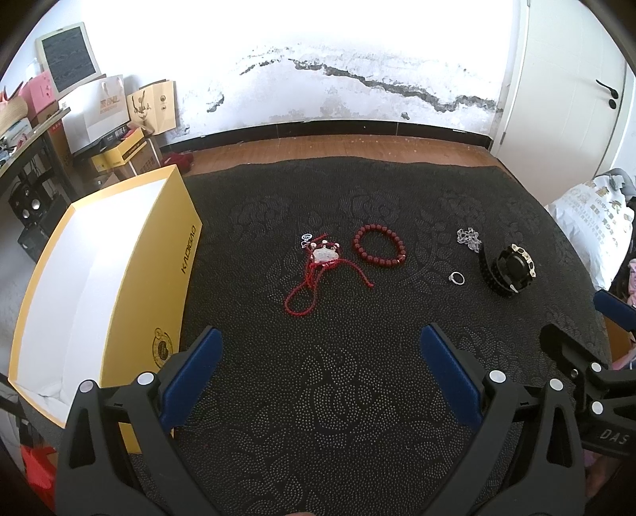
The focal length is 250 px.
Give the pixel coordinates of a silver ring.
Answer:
[457,278]

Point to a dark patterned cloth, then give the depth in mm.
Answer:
(318, 397), 193 mm

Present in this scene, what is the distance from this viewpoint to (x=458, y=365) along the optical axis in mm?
73

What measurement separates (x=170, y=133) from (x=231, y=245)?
158.3 centimetres

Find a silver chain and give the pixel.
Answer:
[469,238]

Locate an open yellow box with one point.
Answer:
(103, 302)

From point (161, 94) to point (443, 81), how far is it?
174.5 centimetres

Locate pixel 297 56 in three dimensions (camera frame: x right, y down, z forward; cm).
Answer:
(-12.2, -114.1, 102.5)

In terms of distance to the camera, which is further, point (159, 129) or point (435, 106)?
point (435, 106)

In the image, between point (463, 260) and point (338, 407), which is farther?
point (463, 260)

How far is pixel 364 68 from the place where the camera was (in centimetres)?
109.8

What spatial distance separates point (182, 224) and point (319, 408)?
252mm

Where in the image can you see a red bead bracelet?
[379,248]

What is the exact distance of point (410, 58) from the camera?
1.016 meters

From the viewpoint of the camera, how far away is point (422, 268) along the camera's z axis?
276 mm

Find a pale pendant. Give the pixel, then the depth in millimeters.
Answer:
(326, 254), 282 millimeters

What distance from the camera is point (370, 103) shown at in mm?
1278

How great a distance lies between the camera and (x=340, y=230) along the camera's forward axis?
12.41 inches

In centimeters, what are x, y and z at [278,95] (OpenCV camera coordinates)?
(-24.2, -97.7, 121.4)

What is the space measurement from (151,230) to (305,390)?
209mm

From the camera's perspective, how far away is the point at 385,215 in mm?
331

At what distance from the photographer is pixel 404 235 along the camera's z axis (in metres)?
0.309

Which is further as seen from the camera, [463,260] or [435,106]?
[435,106]
